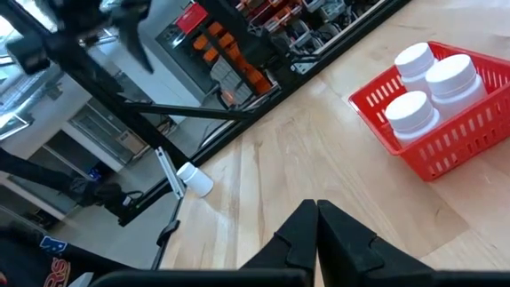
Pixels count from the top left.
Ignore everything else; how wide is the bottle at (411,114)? 3.6 cm
